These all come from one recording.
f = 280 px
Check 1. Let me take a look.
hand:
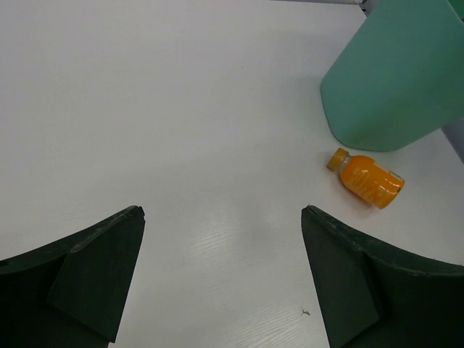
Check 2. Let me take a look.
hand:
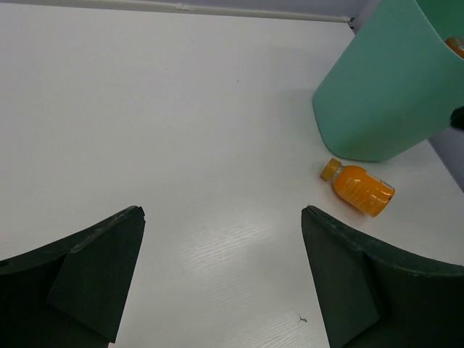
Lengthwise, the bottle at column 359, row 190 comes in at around 0.116m.
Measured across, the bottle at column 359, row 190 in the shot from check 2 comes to 0.062m.
